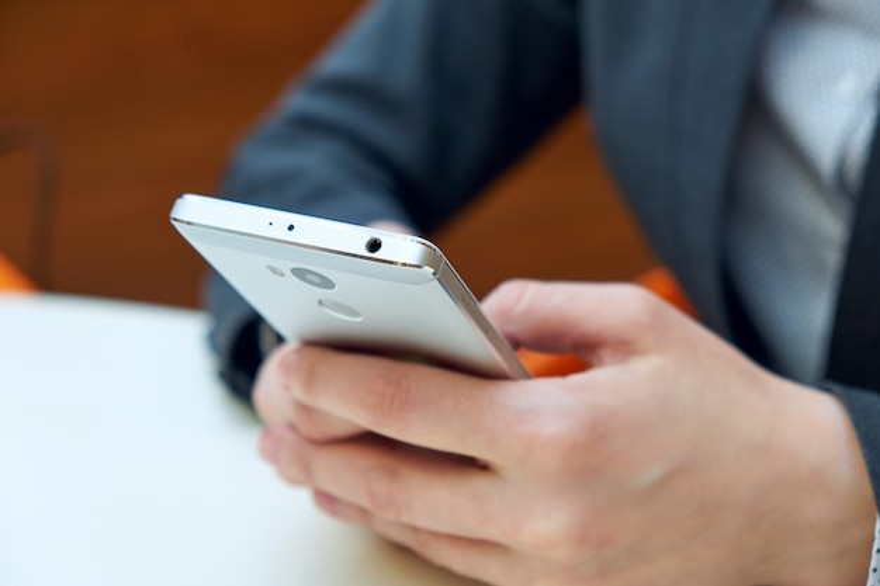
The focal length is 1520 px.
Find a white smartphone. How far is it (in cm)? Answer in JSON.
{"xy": [346, 284], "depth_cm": 37.5}
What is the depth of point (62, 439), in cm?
51.0
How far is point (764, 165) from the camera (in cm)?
53.8
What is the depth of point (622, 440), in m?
0.40
